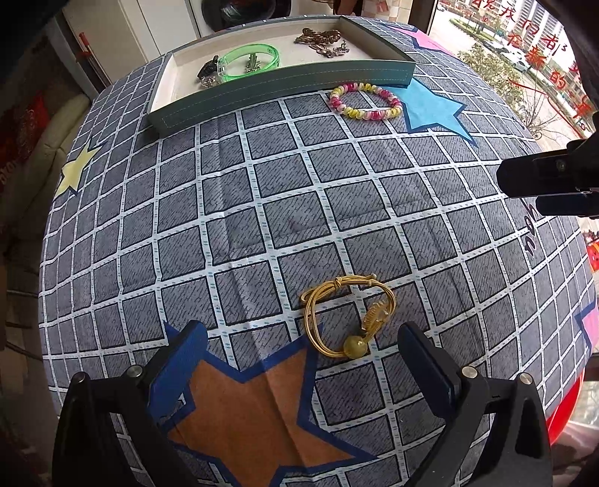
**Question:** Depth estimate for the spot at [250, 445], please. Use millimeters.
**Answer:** Roughly 109 mm.

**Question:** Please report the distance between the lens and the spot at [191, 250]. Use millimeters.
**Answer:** That's 146 mm.

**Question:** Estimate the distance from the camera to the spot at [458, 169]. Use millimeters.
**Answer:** Maybe 161 mm.

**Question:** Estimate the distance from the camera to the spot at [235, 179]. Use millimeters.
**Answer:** That's 163 mm.

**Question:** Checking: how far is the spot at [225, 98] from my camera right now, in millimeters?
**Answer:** Estimated at 170 mm.

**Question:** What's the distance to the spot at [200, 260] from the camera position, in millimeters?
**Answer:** 146 mm or so.

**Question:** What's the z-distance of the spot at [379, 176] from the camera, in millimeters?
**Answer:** Roughly 158 mm.

